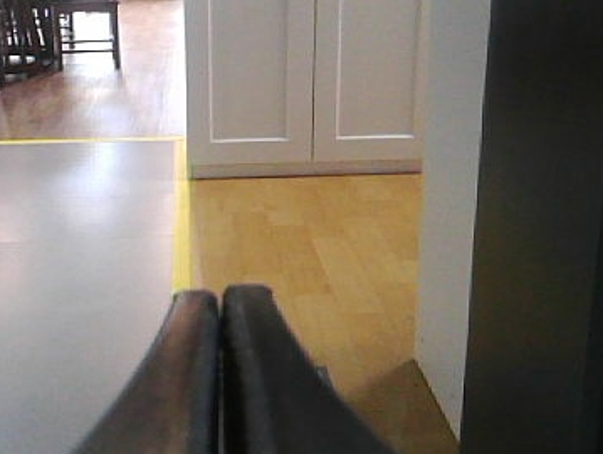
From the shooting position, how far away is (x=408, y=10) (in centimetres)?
312.2

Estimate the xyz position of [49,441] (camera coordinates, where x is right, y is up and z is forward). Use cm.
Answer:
(-45.6, -38.6, 152.1)

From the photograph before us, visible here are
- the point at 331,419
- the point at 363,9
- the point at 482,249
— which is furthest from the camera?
the point at 363,9

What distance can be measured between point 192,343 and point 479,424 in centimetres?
139.8

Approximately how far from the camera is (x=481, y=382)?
4.693 ft

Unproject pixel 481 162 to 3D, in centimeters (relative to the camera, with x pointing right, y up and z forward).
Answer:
(29.1, 10.7, 139.1)

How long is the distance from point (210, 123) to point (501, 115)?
207.8 cm

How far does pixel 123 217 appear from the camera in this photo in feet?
9.38

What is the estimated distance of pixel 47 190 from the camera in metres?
3.14

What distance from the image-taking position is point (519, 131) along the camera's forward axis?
119.4 centimetres

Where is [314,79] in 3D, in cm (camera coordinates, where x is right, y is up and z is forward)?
(5.4, 56.9, 319.9)

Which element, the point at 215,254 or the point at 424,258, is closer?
the point at 424,258

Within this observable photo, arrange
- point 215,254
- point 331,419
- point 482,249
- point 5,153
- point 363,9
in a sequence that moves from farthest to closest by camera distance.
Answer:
point 5,153, point 363,9, point 215,254, point 482,249, point 331,419

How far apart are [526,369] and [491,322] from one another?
285 millimetres

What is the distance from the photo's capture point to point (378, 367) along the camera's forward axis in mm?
2022

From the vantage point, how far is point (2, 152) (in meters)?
3.59

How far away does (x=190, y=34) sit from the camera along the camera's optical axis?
3.01 m

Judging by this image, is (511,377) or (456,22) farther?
(456,22)

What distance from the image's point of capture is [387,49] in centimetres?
318.2

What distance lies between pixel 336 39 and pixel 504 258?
6.629 feet

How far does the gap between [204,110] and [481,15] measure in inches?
73.27

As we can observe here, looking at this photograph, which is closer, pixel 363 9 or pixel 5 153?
pixel 363 9

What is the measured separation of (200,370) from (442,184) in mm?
1703
